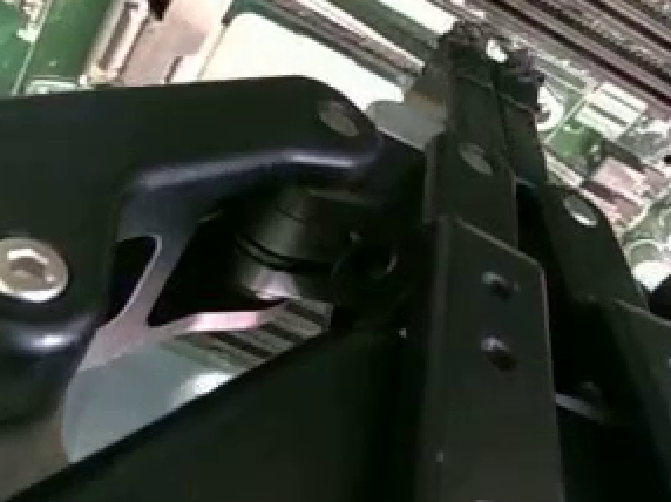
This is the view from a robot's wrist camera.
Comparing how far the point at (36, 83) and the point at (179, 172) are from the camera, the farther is the point at (36, 83).
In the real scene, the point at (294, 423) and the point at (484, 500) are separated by 1.7 cm, point to point.
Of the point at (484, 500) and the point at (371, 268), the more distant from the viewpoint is the point at (371, 268).
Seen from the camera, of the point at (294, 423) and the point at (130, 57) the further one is the point at (130, 57).
